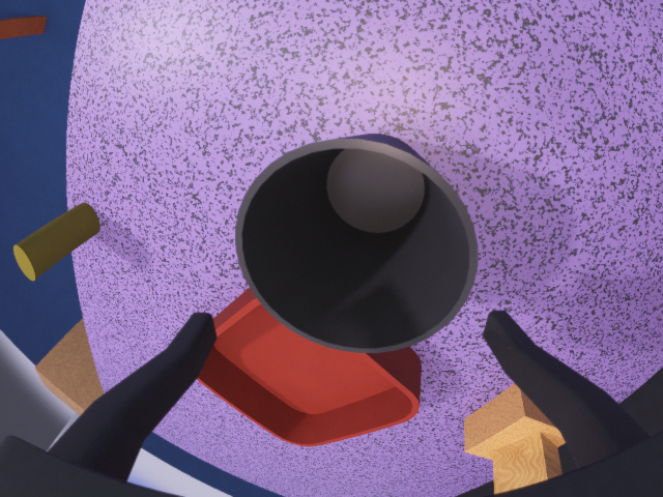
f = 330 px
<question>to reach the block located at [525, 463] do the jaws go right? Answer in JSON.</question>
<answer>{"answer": true}</answer>
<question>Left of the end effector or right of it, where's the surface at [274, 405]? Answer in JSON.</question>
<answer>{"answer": "left"}</answer>
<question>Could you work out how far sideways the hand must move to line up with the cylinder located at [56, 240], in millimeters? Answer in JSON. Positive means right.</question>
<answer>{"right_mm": -239}</answer>
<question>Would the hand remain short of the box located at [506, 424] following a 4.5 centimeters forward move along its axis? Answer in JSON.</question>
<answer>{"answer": true}</answer>
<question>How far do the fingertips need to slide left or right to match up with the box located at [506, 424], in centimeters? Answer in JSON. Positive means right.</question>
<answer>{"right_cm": 14}</answer>
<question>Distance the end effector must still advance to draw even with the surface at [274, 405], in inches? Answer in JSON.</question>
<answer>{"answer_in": 5}</answer>
